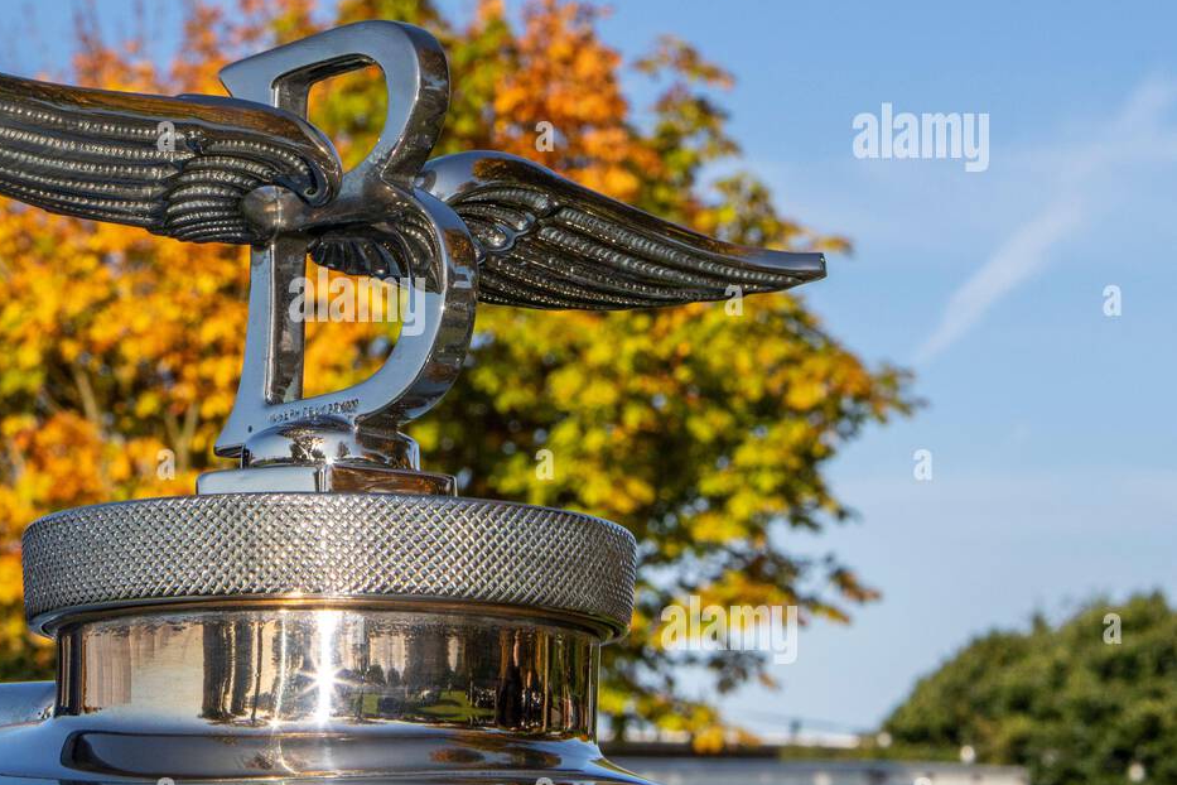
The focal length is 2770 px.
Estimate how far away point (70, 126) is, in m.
0.46
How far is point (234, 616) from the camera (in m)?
0.44
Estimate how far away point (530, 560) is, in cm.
44.0
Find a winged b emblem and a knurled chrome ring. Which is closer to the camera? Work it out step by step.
Winged b emblem: pixel (329, 226), depth ≈ 47.6 cm
Knurled chrome ring: pixel (326, 555), depth ≈ 43.3 cm
Compare the depths: 43.3 < 47.6
Closer to the camera: knurled chrome ring
